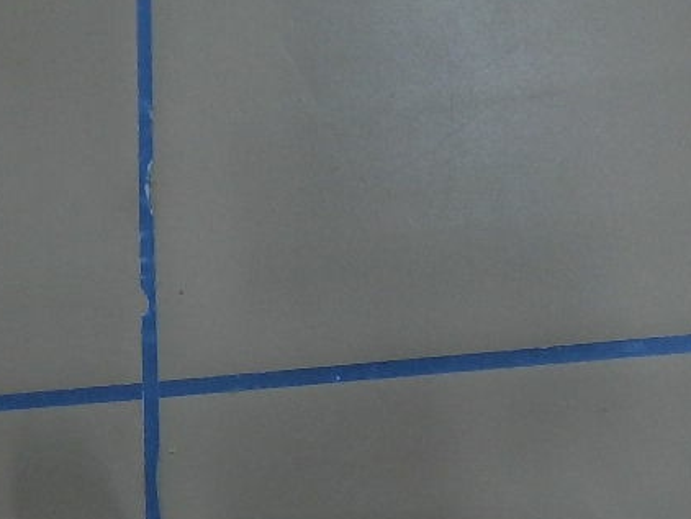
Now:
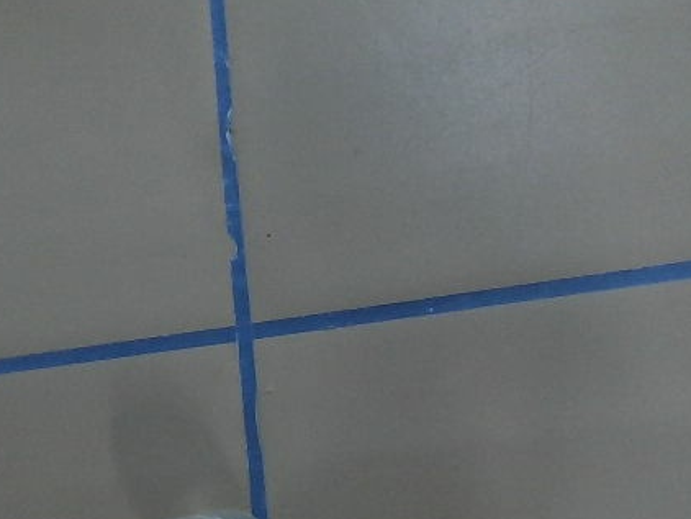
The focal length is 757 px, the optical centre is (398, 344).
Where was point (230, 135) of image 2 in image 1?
[149, 187]
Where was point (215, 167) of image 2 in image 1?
[131, 220]
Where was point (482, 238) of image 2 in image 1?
[393, 307]
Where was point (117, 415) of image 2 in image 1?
[18, 467]
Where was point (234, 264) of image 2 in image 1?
[145, 319]
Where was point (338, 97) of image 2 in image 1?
[258, 155]
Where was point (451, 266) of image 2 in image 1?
[360, 334]
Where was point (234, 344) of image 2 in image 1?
[140, 402]
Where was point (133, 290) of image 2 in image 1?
[42, 340]
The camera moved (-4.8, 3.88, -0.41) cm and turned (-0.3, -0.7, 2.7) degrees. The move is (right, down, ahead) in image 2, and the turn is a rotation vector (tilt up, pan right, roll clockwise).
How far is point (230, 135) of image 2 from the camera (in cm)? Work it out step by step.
Match in image 1: (149, 187)
Lens distortion: small
Without the rotation = (149, 187) rotated by (0.3, 0.7, -2.7) degrees = (152, 195)
Disparity in x = 152 - 230 = -78 px
Pixels from centre = 152 - 398 = -246 px
Depth = (focal length · move right - pixels from centre · move ahead) / disparity = (757 · (-4.8) - (-246) · (-0.41)) / (-78) = (-3633.6 - 100.86) / (-78) = -3734.46 / (-78) = 47.9 cm
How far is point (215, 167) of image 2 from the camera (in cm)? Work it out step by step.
Match in image 1: (131, 220)
Lens distortion: small
Without the rotation = (131, 220) rotated by (0.3, 0.7, -2.7) degrees = (136, 229)
Disparity in x = 136 - 215 = -79 px
Pixels from centre = 136 - 398 = -262 px
Depth = (focal length · move right - pixels from centre · move ahead) / disparity = (757 · (-4.8) - (-262) · (-0.41)) / (-79) = (-3633.6 - 107.42) / (-79) = -3741.02 / (-79) = 47.4 cm
